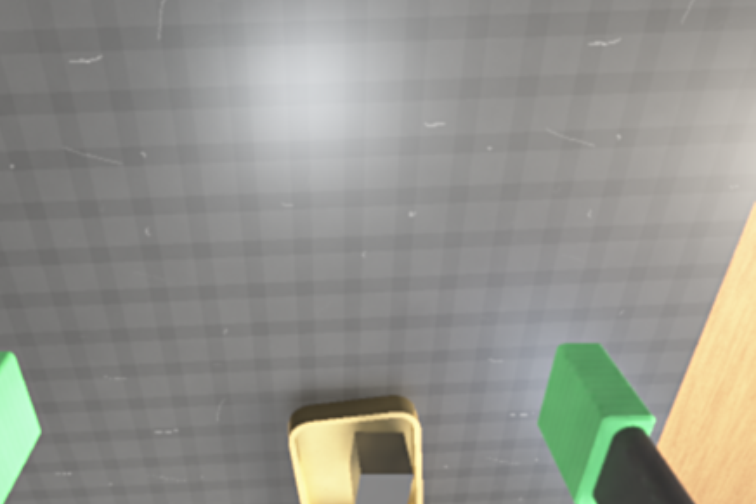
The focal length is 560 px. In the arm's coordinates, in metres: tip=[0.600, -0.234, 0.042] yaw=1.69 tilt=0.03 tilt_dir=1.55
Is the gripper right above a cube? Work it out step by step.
Cube: at (380, 470)
Spot straight below the gripper: (286, 149)
Error right in the picture ≈ 0.042 m
Error up in the picture ≈ -0.160 m
Picture right, in the arm's axes = (cos(yaw), sin(yaw)) = (cos(1.69), sin(1.69)) = (-0.119, 0.993)
Picture up, in the arm's axes = (-sin(yaw), cos(yaw)) = (-0.993, -0.119)
Move = error right × picture right + error up × picture up = 0.042 × (-0.119, 0.993) + (-0.160) × (-0.993, -0.119) = (0.154, 0.061) m
New position = tip + move = (0.600, -0.234) + (0.154, 0.061) = (0.754, -0.173) m
Length of the move = √(0.154² + 0.061²) = 0.166 m
Lined up (within 0.02 m)? 0.166 ≥ 0.02, so no
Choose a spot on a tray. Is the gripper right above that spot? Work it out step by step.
Tray: at (333, 461)
Spot straight below the gripper: (286, 149)
Error right in the picture ≈ 0.021 m
Error up in the picture ≈ -0.183 m
Picture right, in the arm's axes = (cos(yaw), sin(yaw)) = (cos(1.69), sin(1.69)) = (-0.119, 0.993)
Picture up, in the arm's axes = (-sin(yaw), cos(yaw)) = (-0.993, -0.119)
Move = error right × picture right + error up × picture up = 0.021 × (-0.119, 0.993) + (-0.183) × (-0.993, -0.119) = (0.179, 0.043) m
New position = tip + move = (0.600, -0.234) + (0.179, 0.043) = (0.779, -0.191) m
Length of the move = √(0.179² + 0.043²) = 0.184 m
Lined up (within 0.02 m)? 0.184 ≥ 0.02, so no
